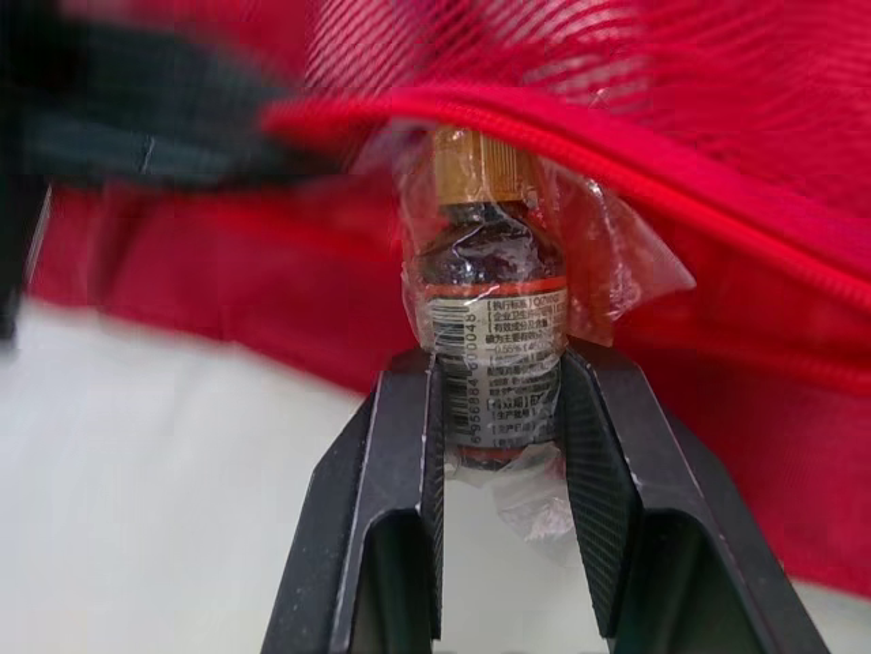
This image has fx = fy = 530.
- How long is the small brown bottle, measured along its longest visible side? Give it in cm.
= 5.2
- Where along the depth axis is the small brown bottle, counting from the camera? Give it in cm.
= 8.0
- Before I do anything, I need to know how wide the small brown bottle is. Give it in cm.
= 2.2
